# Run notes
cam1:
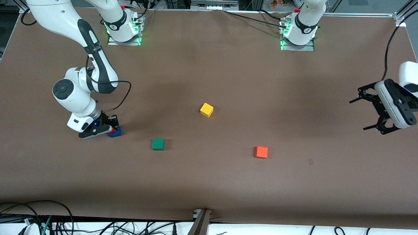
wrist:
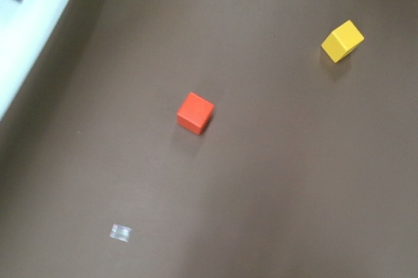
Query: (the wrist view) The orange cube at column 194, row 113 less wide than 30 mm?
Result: No
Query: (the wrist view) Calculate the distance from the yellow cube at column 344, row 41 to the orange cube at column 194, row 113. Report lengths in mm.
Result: Approx. 329 mm
